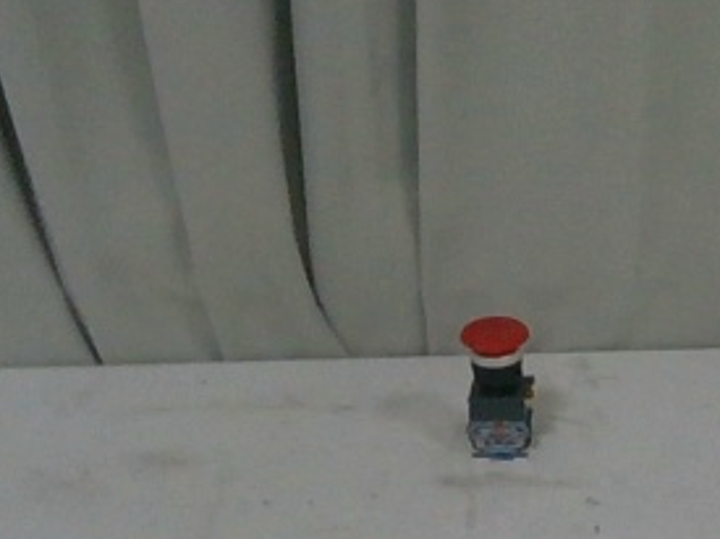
- 3D dist the surface at (137, 406) to the surface at (27, 448): 7.1 centimeters
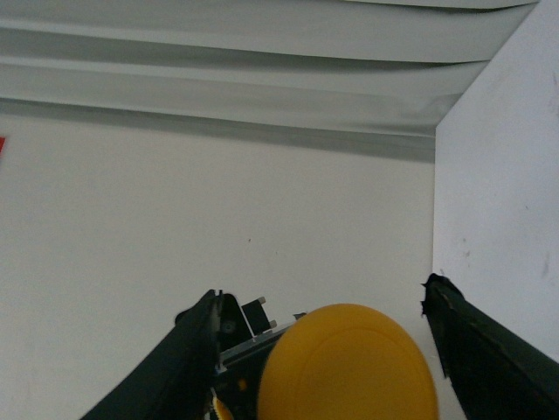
- 3D dist the surface at (259, 15) to the surface at (492, 357): 54.2 centimeters
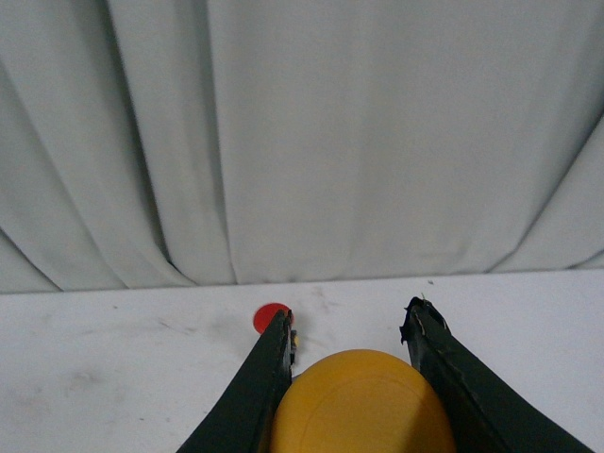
- 3D dist the surface at (443, 186) to the surface at (489, 423): 34.0 centimeters
